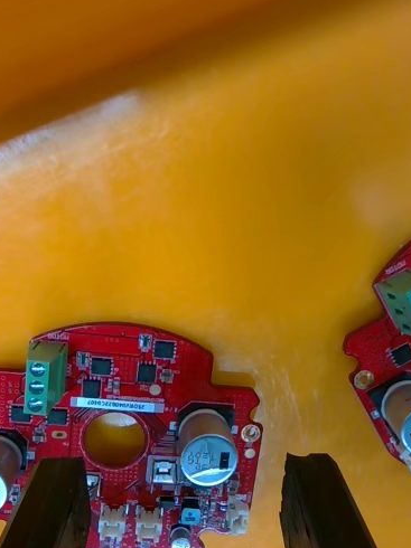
How much distance separates the camera from the round red circuit board at (143, 372) in centimetres? A rough figure will do.
13 centimeters
Find the distance between the surface at (151, 243) and the camera. Use centimetres. A rough figure will do.
12 centimeters
Depth reading at the surface at (133, 293) in centimetres? A rough figure will do.
13 centimeters
Are the camera and the surface at (90, 396) separated by more than 9 centimeters? Reply YES or NO.
YES
Depth estimate for the surface at (279, 381), please. Use centimetres. A rough figure will do.
14 centimeters
Give the depth of the surface at (96, 200) relative to the camera. Use centimetres. A rough figure will do.
12 centimeters
